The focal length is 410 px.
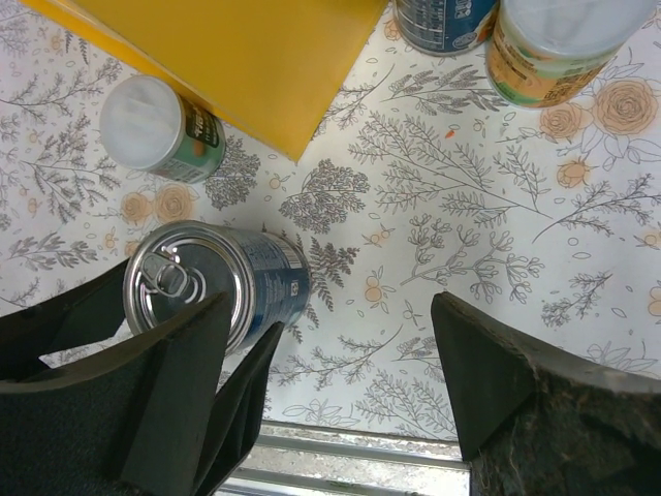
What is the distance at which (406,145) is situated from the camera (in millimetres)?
312

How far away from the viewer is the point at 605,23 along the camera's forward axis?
20.6 cm

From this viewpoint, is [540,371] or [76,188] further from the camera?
[76,188]

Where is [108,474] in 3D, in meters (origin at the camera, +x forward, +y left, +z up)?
(0.071, 0.040, -0.039)

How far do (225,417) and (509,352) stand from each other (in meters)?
0.159

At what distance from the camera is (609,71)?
0.916 ft

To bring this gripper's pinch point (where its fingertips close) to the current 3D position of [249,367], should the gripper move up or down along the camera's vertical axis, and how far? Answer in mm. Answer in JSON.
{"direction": "down", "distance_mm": 44}

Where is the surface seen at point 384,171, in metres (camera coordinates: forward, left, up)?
(0.315, -0.039, 0.064)

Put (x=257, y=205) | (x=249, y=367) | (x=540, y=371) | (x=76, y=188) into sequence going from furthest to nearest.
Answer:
1. (x=76, y=188)
2. (x=257, y=205)
3. (x=249, y=367)
4. (x=540, y=371)

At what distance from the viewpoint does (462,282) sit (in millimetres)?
300

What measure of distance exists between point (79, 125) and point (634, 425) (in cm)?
46.2

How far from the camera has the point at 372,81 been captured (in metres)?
0.319

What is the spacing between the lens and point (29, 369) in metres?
0.211

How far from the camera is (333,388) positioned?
0.322m

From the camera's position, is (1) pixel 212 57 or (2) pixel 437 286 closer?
(1) pixel 212 57

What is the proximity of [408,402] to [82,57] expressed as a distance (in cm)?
43.4

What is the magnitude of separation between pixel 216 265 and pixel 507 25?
212mm

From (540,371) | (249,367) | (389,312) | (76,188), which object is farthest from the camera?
(76,188)

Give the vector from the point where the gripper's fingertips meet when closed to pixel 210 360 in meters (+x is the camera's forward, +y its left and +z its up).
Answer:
(-0.026, 0.037, -0.014)

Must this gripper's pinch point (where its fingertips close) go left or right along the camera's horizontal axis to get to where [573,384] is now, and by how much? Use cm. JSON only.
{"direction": "right", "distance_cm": 4.1}

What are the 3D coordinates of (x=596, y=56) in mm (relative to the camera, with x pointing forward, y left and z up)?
(214, -140, 105)

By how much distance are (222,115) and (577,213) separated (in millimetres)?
280

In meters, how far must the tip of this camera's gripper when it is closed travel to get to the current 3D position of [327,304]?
0.177

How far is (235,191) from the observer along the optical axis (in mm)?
345

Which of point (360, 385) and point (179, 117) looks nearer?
point (179, 117)

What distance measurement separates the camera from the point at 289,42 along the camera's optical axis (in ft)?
0.763

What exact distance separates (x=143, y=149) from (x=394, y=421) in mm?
275
